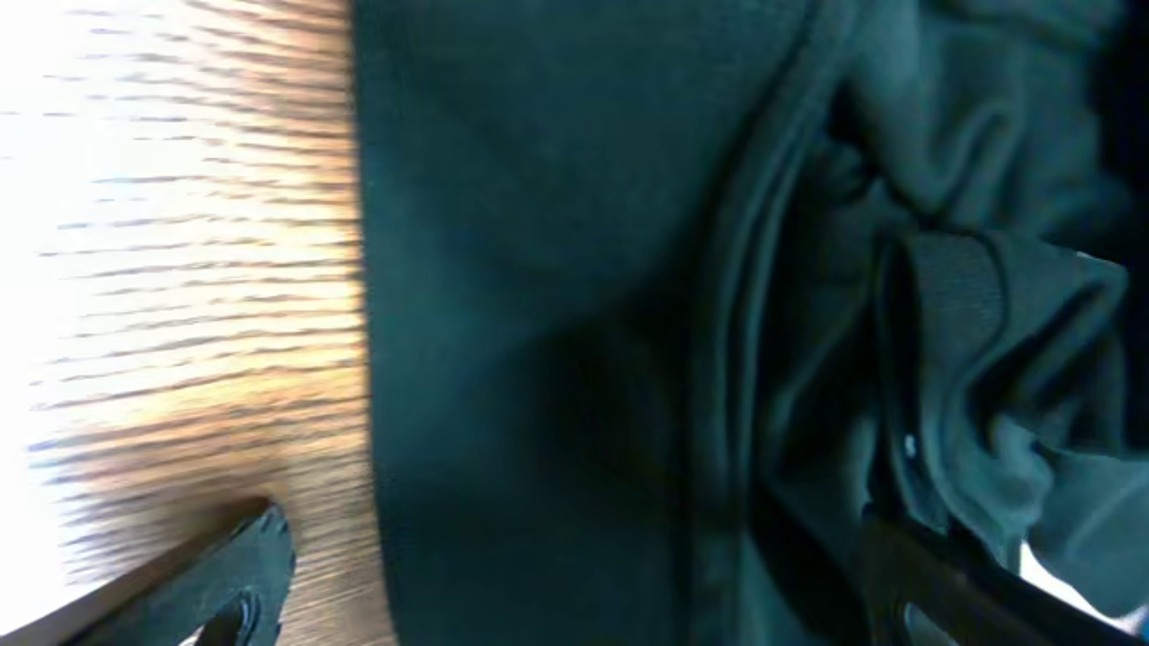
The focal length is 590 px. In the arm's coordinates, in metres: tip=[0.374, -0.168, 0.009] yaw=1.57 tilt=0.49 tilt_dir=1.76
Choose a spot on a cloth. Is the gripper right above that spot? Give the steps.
Cloth: pixel (736, 209)
Going straight down, the gripper lands at: (520, 462)
Gap right in the image ≈ 0.041 m
Gap up in the image ≈ 0.047 m
Image right, in the arm's axes = (cos(yaw), sin(yaw)) = (cos(1.57), sin(1.57)) = (0.001, 1.000)
Image up, in the arm's axes = (-sin(yaw), cos(yaw)) = (-1.000, 0.001)
Move = gap right × image right + gap up × image up = 0.041 × (0.001, 1.000) + 0.047 × (-1.000, 0.001) = (-0.047, 0.041) m
Target = tip + move = (0.374, -0.168) + (-0.047, 0.041) = (0.327, -0.127) m
Distance to move = √((-0.047)² + 0.041²) = 0.062 m
Lined up (within 0.02 m)? 0.062 ≥ 0.02, so no
